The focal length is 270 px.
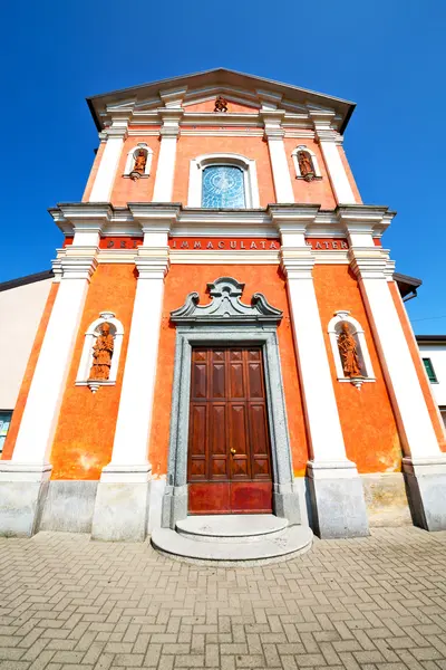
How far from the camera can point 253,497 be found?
5.14 meters

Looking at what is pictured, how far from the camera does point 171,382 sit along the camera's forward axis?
5.67 m

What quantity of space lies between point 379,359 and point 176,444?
4.66m

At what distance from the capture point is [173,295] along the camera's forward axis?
254 inches

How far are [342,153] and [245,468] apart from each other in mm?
9743

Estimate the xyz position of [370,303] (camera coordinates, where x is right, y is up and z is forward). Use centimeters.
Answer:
(340, 73, 631)

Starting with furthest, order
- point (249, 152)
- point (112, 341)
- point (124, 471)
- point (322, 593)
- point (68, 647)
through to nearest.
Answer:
point (249, 152) > point (112, 341) > point (124, 471) > point (322, 593) > point (68, 647)

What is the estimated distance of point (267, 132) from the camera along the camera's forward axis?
8.82 metres

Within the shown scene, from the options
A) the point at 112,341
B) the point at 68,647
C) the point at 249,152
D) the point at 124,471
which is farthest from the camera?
the point at 249,152

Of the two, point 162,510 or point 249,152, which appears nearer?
point 162,510

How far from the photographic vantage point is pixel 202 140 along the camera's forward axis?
8.88 m

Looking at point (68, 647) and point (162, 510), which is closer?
point (68, 647)

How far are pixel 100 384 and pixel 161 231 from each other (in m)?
3.95

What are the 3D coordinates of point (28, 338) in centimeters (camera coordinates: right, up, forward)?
(-631, -13, 888)

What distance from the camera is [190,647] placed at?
2.40 m

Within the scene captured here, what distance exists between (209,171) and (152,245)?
380 centimetres

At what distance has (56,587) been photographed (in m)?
3.23

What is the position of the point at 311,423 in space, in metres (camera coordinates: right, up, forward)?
(1.71, -1.71, 5.29)

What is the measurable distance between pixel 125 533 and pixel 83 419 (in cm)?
216

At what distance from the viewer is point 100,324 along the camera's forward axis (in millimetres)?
6195

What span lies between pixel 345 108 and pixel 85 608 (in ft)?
45.2

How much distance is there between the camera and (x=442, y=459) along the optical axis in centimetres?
505

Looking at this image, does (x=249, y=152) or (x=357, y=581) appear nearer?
(x=357, y=581)
